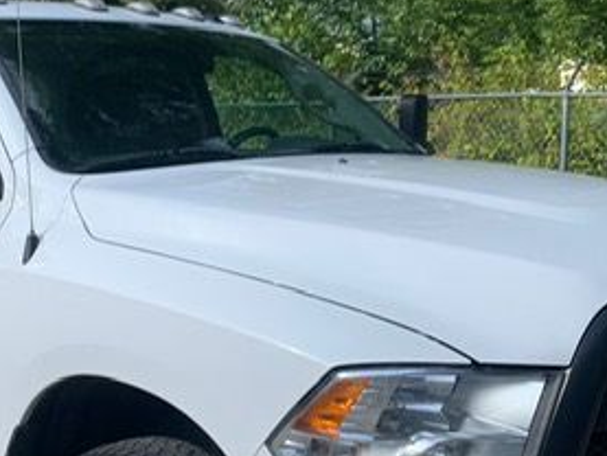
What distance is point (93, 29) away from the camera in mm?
3702

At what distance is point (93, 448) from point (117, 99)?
110cm

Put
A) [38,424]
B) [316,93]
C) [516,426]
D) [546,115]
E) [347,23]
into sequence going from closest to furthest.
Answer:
[516,426], [38,424], [316,93], [546,115], [347,23]

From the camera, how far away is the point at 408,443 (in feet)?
7.11

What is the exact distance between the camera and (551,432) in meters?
2.16

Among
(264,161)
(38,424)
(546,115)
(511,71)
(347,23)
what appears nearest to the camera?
(38,424)

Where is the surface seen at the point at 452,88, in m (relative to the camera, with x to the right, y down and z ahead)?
(1.44, -1.36, 11.52)

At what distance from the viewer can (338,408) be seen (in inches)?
85.9

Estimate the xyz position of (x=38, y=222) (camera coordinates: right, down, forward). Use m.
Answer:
(-0.68, -0.02, 2.86)

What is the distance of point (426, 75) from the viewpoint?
13331 mm

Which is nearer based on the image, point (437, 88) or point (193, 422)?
point (193, 422)

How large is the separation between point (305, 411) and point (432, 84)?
35.7ft

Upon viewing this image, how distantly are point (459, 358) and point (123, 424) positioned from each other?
39.3 inches

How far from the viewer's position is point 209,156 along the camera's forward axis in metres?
3.35

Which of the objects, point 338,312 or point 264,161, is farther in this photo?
point 264,161

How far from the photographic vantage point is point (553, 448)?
7.09 feet

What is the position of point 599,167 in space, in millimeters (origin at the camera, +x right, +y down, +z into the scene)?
(2138, -429, 8640)

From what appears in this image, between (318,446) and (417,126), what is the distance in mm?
2541

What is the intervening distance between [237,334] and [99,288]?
18.0 inches

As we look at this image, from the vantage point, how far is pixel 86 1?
4.01m

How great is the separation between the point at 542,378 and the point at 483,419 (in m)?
0.13

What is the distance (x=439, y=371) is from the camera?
2175 mm

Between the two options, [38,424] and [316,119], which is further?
[316,119]
